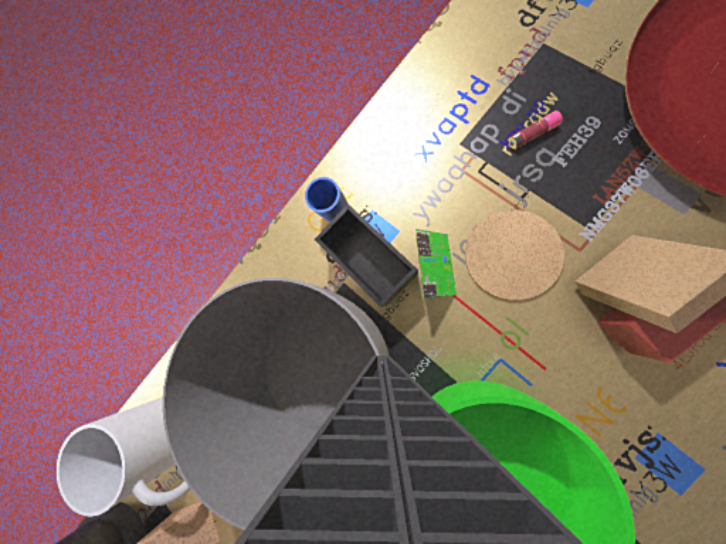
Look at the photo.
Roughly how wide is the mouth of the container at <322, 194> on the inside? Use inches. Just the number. 1.3
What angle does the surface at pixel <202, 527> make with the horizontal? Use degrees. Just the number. 59
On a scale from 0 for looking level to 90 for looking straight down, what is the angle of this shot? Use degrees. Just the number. 77
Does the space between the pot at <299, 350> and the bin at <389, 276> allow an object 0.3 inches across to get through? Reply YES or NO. YES
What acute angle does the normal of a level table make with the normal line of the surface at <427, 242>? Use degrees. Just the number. 53
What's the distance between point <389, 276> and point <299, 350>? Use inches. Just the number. 5.2
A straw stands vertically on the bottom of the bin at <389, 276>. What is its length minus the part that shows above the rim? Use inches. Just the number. 1.8
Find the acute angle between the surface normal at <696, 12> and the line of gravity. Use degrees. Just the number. 17
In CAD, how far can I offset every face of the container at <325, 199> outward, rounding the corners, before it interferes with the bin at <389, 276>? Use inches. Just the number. 0.3
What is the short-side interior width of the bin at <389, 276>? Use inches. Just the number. 1.7
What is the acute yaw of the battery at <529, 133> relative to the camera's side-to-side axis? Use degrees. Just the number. 27
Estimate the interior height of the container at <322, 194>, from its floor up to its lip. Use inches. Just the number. 1.9
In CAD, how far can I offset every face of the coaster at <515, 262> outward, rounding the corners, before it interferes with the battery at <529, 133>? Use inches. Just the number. 2.6
